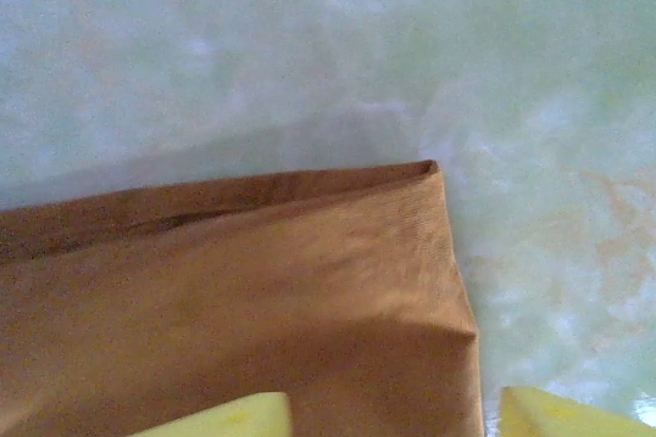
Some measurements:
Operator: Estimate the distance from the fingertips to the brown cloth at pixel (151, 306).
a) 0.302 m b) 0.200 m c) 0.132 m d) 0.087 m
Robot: c)
